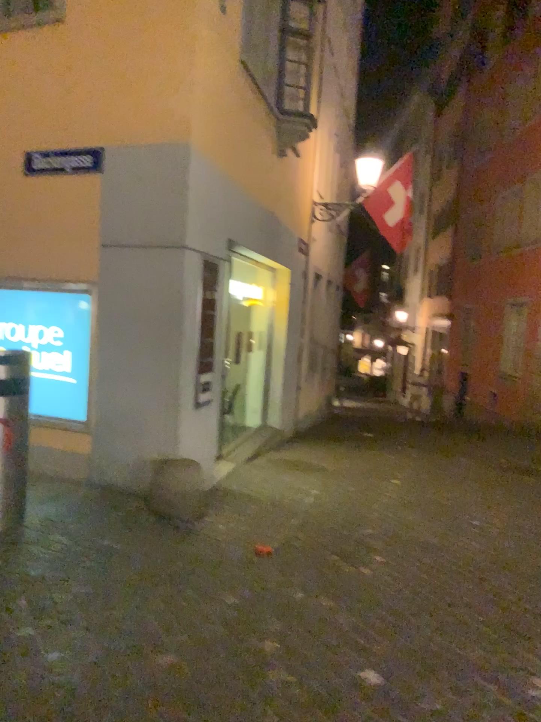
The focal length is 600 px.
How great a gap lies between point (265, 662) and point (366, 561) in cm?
152

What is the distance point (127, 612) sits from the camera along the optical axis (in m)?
3.15

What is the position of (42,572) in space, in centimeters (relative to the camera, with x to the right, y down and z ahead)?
(-132, 128, 351)

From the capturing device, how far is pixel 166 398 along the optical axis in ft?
16.1

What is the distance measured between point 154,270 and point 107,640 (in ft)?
9.45

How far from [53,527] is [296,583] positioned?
5.72ft

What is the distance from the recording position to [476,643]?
309 cm

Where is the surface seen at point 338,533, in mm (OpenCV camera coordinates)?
(532, 1391, 4660)

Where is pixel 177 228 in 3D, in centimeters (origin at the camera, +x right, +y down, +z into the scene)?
(-73, -99, 480)

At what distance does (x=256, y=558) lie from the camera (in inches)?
159

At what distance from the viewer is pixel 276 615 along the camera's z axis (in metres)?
3.25

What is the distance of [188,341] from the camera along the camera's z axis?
190 inches

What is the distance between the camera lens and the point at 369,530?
477cm

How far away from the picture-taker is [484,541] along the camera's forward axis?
468 centimetres

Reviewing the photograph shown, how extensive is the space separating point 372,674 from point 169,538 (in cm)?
191

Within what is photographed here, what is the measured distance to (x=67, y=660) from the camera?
8.81 ft

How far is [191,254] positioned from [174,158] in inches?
30.4
